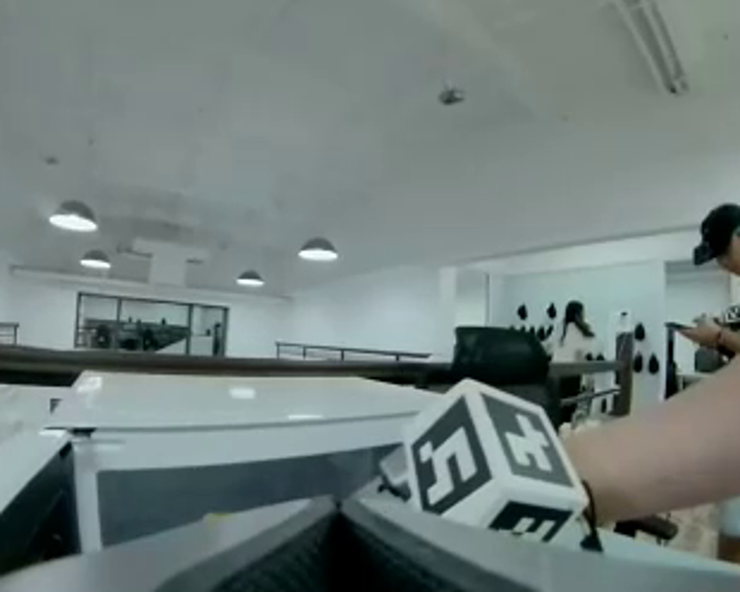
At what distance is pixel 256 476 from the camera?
0.409m

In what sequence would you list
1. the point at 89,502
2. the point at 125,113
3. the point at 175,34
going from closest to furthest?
the point at 89,502 → the point at 175,34 → the point at 125,113

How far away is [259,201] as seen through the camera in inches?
219.41

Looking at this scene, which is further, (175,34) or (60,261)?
(60,261)

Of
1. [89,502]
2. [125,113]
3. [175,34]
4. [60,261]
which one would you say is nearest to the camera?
[89,502]

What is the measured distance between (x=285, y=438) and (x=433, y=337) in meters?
5.097

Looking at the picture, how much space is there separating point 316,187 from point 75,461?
17.672ft

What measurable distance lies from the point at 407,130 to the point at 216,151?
237.2 cm

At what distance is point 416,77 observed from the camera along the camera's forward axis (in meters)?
3.196

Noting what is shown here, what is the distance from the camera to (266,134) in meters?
4.021

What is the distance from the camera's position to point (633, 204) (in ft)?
10.001

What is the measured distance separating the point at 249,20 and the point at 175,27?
635 millimetres

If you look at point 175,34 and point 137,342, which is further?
point 137,342

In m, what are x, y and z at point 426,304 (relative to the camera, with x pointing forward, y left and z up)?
(5.406, -0.848, -0.123)

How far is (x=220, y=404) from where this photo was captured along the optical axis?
0.306 metres

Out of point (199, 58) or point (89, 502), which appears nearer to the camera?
point (89, 502)

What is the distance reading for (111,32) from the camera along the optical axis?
7.378ft

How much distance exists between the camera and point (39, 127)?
300.8 centimetres

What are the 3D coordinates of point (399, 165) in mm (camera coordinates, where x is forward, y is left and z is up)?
(4759, -412, 1764)

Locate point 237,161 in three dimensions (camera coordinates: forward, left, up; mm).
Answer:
(4447, 1724, 1806)

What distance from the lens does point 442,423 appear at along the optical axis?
0.180 metres

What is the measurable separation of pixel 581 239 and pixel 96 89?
16.820ft

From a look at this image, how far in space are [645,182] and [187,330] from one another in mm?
6598
